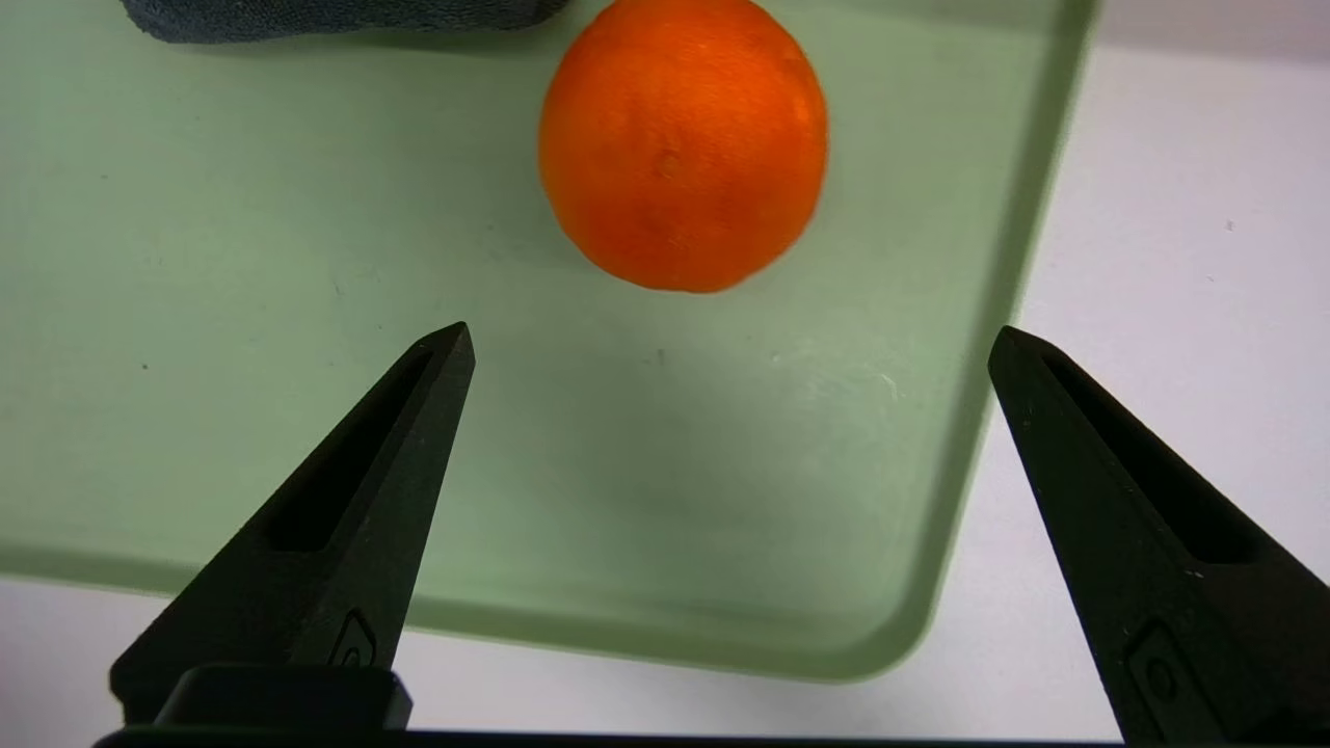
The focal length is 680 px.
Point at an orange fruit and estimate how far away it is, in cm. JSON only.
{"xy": [686, 105], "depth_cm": 13.8}
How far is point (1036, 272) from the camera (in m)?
0.219
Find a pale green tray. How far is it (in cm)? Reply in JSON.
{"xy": [274, 209], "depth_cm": 21.9}
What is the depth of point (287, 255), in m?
0.223
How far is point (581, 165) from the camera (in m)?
0.145
